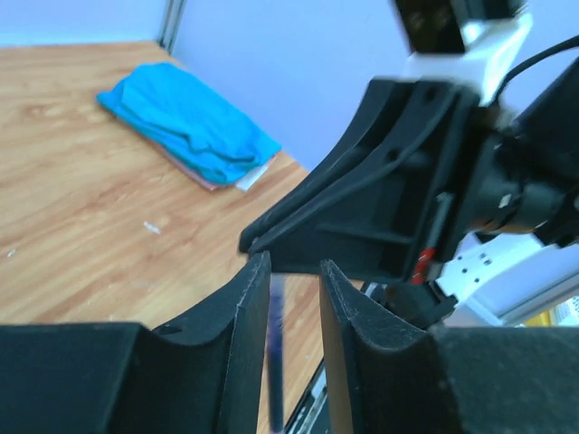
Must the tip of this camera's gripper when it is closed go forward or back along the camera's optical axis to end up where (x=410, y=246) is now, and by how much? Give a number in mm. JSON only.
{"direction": "forward", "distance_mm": 24}

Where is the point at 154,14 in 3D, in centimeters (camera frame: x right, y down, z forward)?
(-32.1, -47.1, 79.7)

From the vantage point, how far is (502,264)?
436mm

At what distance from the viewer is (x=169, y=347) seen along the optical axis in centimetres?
4.2

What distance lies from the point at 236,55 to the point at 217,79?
8.1 centimetres

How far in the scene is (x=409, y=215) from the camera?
0.569 feet

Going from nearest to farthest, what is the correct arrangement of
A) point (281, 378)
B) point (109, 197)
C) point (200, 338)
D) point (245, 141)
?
point (200, 338)
point (281, 378)
point (109, 197)
point (245, 141)

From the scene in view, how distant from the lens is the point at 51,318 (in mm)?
357

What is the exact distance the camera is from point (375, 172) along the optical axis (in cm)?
16.0

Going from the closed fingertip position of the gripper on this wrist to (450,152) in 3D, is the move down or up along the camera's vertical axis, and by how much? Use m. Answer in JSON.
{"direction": "up", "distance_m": 0.050}

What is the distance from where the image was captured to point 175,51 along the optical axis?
34.42 inches

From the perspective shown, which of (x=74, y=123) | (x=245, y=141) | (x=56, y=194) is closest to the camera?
(x=56, y=194)

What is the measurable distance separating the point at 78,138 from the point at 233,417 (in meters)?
0.569

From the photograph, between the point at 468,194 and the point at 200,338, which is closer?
the point at 200,338

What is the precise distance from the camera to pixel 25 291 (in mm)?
362

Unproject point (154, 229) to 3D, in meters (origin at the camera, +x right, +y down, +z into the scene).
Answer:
(-0.195, 0.012, 0.487)

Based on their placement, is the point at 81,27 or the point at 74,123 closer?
the point at 74,123

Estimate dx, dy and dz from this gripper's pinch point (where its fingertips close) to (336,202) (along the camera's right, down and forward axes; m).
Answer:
(0.020, -0.027, 0.011)

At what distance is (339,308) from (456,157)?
115 millimetres

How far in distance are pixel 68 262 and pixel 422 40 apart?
0.418 metres

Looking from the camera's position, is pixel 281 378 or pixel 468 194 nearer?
pixel 468 194

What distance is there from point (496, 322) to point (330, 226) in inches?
29.04

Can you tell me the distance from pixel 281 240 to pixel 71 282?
13.43 inches

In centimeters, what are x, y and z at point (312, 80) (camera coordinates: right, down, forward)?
(3.7, -29.7, 74.5)

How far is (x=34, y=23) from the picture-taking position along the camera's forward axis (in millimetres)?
607

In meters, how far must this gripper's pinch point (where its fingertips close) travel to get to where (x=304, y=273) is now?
0.020

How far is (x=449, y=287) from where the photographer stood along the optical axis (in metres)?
0.445
